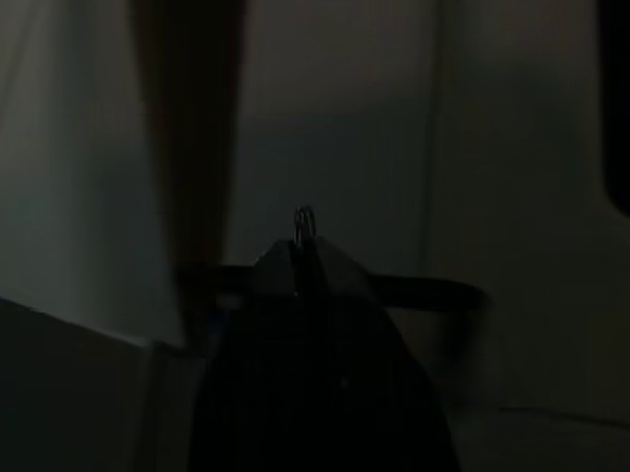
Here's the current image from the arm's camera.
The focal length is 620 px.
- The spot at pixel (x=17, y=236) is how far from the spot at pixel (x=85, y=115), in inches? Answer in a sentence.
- The distance from the spot at pixel (x=85, y=115) to the spot at pixel (x=17, y=236) is 7.5 inches.
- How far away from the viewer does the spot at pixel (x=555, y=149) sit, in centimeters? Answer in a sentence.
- In camera coordinates, the spot at pixel (x=555, y=149) has a depth of 81.7 centimeters.
